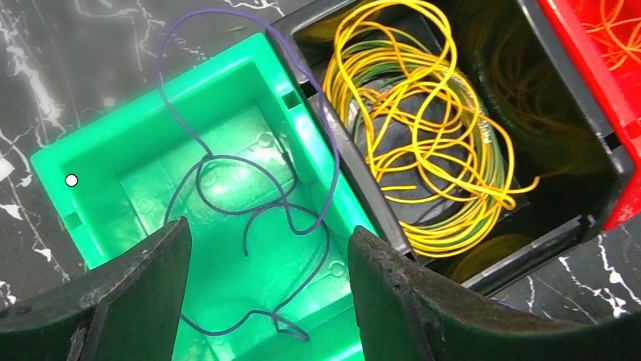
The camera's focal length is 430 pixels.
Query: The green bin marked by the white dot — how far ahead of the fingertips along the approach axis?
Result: 4 centimeters.
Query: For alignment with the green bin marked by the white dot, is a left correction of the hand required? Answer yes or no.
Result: Yes.
